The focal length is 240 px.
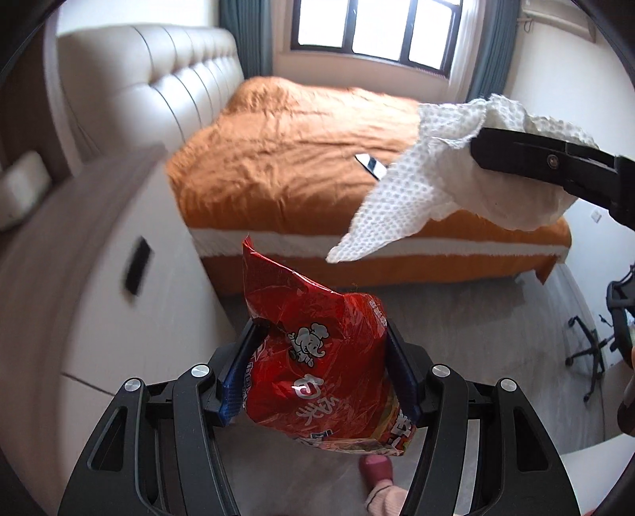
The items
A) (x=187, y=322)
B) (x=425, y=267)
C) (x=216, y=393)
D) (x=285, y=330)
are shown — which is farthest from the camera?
(x=425, y=267)

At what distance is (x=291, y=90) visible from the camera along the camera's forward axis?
1268mm

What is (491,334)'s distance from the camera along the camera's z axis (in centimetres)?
96.3

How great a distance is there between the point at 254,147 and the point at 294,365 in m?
0.884

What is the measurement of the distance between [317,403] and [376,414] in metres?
0.027

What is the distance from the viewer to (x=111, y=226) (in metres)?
0.169

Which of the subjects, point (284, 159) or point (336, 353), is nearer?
point (336, 353)

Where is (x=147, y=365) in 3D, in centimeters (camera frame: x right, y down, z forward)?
(-22.1, 12.8, 24.1)

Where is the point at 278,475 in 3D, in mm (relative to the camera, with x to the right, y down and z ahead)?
(-134, 705, 592)

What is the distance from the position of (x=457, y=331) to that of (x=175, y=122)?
1.398m

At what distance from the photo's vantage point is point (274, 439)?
0.677 meters

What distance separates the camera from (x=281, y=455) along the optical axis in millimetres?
641

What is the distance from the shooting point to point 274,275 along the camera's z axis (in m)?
0.091

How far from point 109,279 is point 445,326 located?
1.158m

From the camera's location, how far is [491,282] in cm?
115.9

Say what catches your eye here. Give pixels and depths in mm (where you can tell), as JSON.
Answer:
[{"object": "paper towel", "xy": [401, 199]}, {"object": "crumpled red snack bag", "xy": [314, 302], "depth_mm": 84}]

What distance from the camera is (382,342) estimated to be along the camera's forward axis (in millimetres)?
91

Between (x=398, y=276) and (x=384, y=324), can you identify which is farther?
(x=398, y=276)
